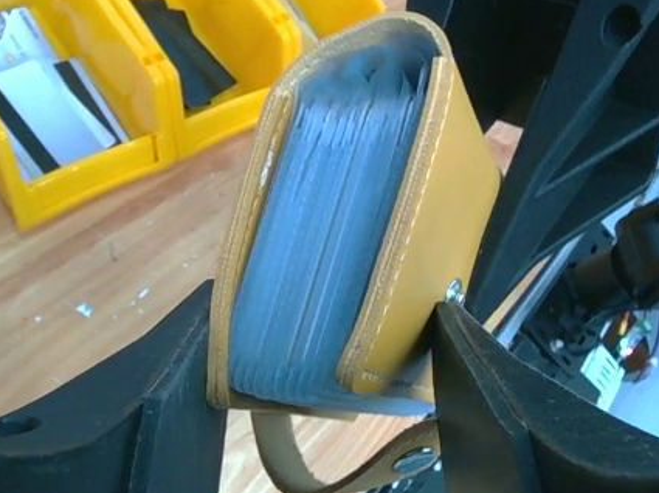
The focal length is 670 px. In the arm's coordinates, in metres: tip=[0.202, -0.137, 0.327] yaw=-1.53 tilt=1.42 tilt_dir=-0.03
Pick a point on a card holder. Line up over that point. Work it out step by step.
Card holder: at (425, 202)
Spot straight below the gripper: (339, 308)
Gap right in the image ≈ -0.001 m
Gap up in the image ≈ 0.006 m
Image right, in the arm's axes = (cos(yaw), sin(yaw)) = (cos(-1.53), sin(-1.53)) = (0.041, -0.999)
Image up, in the arm's axes = (-sin(yaw), cos(yaw)) = (0.999, 0.041)
Move = gap right × image right + gap up × image up = -0.001 × (0.041, -0.999) + 0.006 × (0.999, 0.041) = (0.006, 0.001) m
New position = tip + move = (0.202, -0.137) + (0.006, 0.001) = (0.208, -0.136) m
Distance to move = √(0.006² + 0.001²) = 0.006 m
Lined up before the move (within 0.02 m)? 0.006 < 0.02, so yes
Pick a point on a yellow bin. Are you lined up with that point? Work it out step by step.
Yellow bin: at (81, 180)
Spot straight below the gripper: (339, 308)
Gap right in the image ≈ -0.054 m
Gap up in the image ≈ 0.180 m
Image right, in the arm's axes = (cos(yaw), sin(yaw)) = (cos(-1.53), sin(-1.53)) = (0.041, -0.999)
Image up, in the arm's axes = (-sin(yaw), cos(yaw)) = (0.999, 0.041)
Move = gap right × image right + gap up × image up = -0.054 × (0.041, -0.999) + 0.180 × (0.999, 0.041) = (0.178, 0.061) m
New position = tip + move = (0.202, -0.137) + (0.178, 0.061) = (0.380, -0.076) m
Distance to move = √(0.178² + 0.061²) = 0.188 m
Lined up (within 0.02 m)? 0.188 ≥ 0.02, so no
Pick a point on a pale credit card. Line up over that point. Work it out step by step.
Pale credit card: at (37, 95)
Spot straight below the gripper: (339, 308)
Gap right in the image ≈ -0.096 m
Gap up in the image ≈ 0.253 m
Image right, in the arm's axes = (cos(yaw), sin(yaw)) = (cos(-1.53), sin(-1.53)) = (0.041, -0.999)
Image up, in the arm's axes = (-sin(yaw), cos(yaw)) = (0.999, 0.041)
Move = gap right × image right + gap up × image up = -0.096 × (0.041, -0.999) + 0.253 × (0.999, 0.041) = (0.249, 0.106) m
New position = tip + move = (0.202, -0.137) + (0.249, 0.106) = (0.451, -0.031) m
Distance to move = √(0.249² + 0.106²) = 0.271 m
Lined up before the move (within 0.02 m)? 0.271 ≥ 0.02, so no
